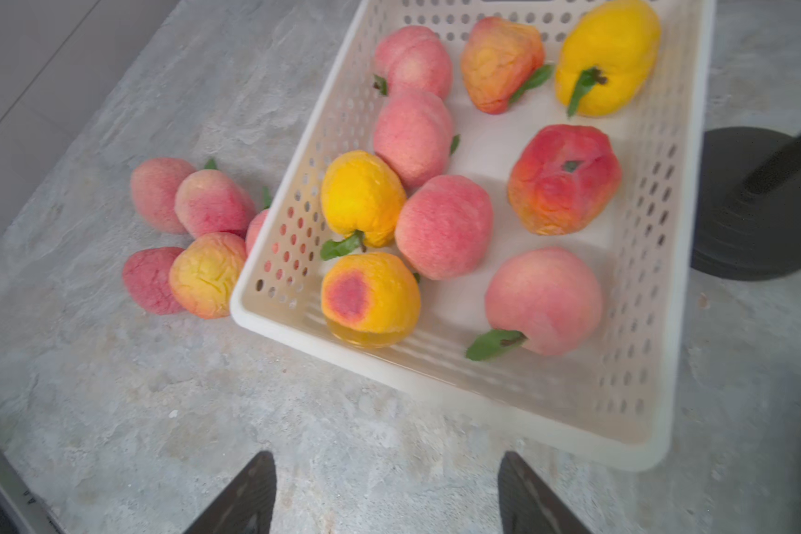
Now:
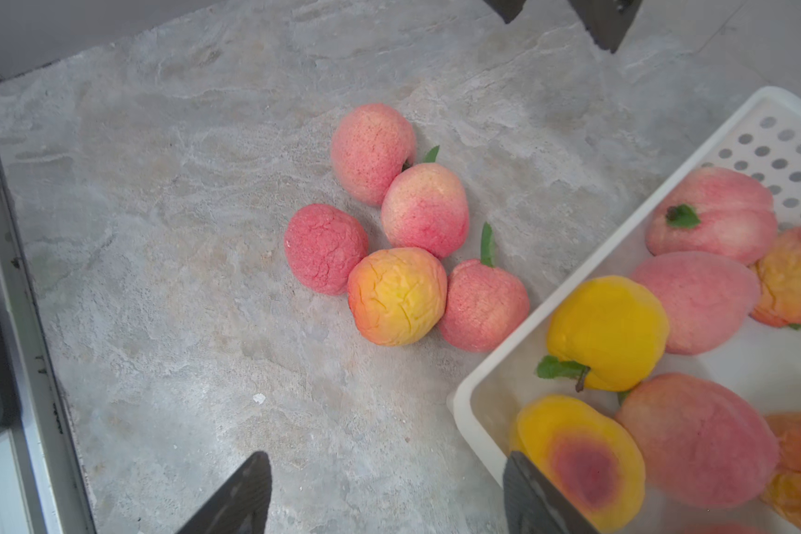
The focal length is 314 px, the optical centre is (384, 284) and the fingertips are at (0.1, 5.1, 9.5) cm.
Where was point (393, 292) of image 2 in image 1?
[189, 272]
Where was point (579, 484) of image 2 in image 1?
[347, 307]
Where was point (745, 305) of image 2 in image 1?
[419, 113]
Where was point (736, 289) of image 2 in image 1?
[406, 107]
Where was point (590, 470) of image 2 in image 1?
[350, 292]
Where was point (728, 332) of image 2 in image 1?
[427, 139]
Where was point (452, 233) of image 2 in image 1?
[227, 209]
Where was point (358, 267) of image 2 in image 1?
[169, 274]
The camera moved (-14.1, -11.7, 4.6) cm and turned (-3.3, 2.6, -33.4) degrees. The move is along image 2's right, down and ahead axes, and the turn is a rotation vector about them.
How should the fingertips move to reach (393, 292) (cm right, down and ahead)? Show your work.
Same point in image 1: (189, 272)
Lens distortion: small
Without the rotation = (189, 272) rotated by (3.3, -2.6, 33.4) degrees = (213, 140)
Parallax in x = 213 − 393 = -180 px
Pixels from centre = 213 − 384 = -171 px
Depth = (focal length × move right − pixels from centre × move ahead) ÷ parallax = (314 × (-14.1) − (-171) × 4.6) ÷ (-180) = (-4427.4 − (-786.6)) ÷ (-180) = -3640.8 ÷ (-180) = 20.2 cm
Right of the camera = (x − centre x) × depth ÷ focal length = (393 − 384) × 20.2 ÷ 314 = 0.6 cm
Down from the camera = (y − centre y) × depth ÷ focal length = (292 − 284) × 20.2 ÷ 314 = 0.5 cm
From the fingertips = (right, down, depth) − fingertips = (0.6, 0.5, 20.2) − (0.1, 5.1, 9.5) = (0.5, -4.6, 10.7) cm
If I closed now, would that point be between the fingertips? no
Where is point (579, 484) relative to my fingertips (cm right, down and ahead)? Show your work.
Same point in image 1: (347, 307)
Lens distortion: small
Without the rotation = (347, 307) rotated by (3.3, -2.6, 33.4) degrees = (332, 262)
Parallax in x = 332 − 579 = -247 px
Pixels from centre = 332 − 384 = -52 px
Depth = (focal length × move right − pixels from centre × move ahead) ÷ parallax = (314 × (-14.1) − (-52) × 4.6) ÷ (-247) = (-4427.4 − (-239.2)) ÷ (-247) = -4188.2 ÷ (-247) = 17.0 cm
Right of the camera ≈ 10.6 cm
Down from the camera ≈ 10.1 cm
From the fingertips = (right, down, depth) − fingertips = (10.6, 10.1, 17.0) − (0.1, 5.1, 9.5) = (10.5, 5.0, 7.5) cm
If I closed now, would that point be between the fingertips? no
